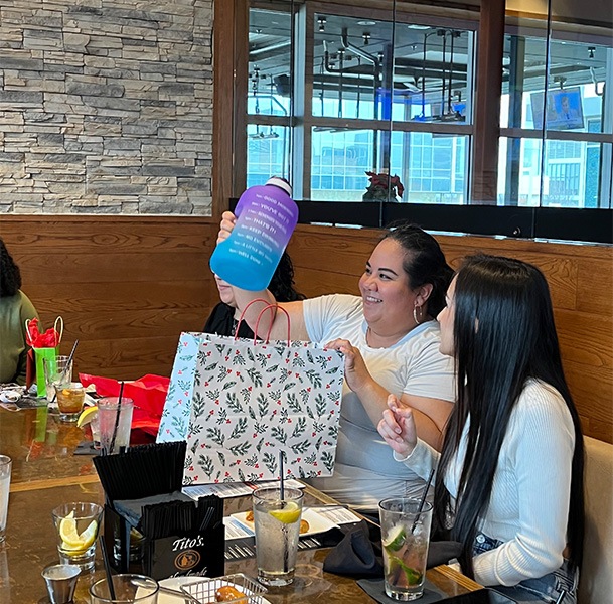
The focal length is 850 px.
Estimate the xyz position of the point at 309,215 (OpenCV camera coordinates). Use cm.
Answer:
(1, -40, 401)

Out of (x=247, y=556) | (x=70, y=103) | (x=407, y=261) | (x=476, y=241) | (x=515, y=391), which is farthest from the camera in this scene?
(x=70, y=103)

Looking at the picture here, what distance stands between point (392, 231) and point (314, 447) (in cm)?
76

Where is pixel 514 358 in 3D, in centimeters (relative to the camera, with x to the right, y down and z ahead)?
(41, 11, 170)

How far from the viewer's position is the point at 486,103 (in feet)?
11.0

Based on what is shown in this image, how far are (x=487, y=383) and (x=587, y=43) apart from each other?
157 centimetres

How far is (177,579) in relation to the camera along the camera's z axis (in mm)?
1269

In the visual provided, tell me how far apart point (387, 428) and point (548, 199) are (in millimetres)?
1296

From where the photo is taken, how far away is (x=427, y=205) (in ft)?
11.0

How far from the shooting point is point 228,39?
175 inches

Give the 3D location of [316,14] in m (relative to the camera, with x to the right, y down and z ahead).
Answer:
(0.05, -1.37, 4.06)

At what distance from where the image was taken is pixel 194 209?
4523mm

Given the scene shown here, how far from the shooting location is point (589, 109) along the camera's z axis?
2795 mm

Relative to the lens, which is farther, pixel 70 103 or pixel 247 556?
pixel 70 103

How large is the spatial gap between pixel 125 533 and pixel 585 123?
84.1 inches

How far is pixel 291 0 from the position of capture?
4.16 m

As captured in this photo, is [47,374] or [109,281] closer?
[47,374]

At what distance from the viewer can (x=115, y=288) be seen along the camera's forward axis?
4.39 m

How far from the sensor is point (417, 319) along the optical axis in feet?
7.42

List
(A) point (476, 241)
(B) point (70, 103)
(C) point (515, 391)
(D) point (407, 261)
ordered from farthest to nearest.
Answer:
(B) point (70, 103), (A) point (476, 241), (D) point (407, 261), (C) point (515, 391)

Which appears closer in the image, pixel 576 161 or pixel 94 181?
pixel 576 161

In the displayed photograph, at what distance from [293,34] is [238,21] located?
0.43 meters

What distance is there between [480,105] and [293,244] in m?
1.11
